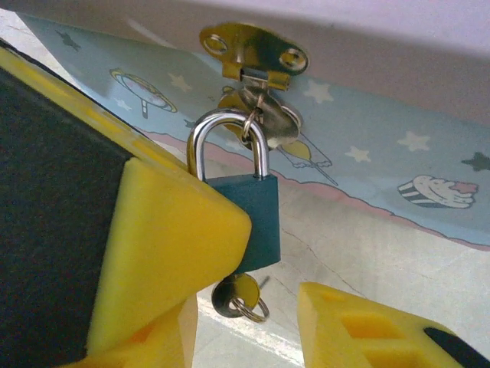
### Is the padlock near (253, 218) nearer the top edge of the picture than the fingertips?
Yes.

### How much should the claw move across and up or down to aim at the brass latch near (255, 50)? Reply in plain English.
You'd go 0.1 inches right and 2.8 inches up.

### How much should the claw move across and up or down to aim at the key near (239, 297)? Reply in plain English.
You'd go 0.1 inches left and 0.3 inches up.

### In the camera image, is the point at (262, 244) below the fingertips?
No.

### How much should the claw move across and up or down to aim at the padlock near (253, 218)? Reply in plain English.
You'd go 0.1 inches right and 1.2 inches up.

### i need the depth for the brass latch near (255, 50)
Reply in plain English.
Depth: 2.6 inches.

